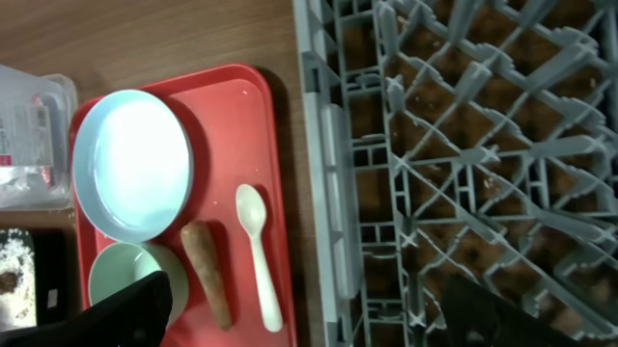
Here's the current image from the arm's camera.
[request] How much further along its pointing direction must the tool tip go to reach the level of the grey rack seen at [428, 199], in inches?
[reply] 6.7 in
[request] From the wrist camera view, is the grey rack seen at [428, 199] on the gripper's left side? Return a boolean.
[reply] False
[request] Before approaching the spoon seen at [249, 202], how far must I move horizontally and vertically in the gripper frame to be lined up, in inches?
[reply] Left by 2.4 in, then down by 3.8 in
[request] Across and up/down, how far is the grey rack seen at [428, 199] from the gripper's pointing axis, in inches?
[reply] Right by 4.2 in, then down by 2.6 in
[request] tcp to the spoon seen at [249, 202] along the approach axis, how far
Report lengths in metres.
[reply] 0.218 m
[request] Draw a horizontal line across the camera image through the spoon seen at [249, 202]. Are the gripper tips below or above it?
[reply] Below
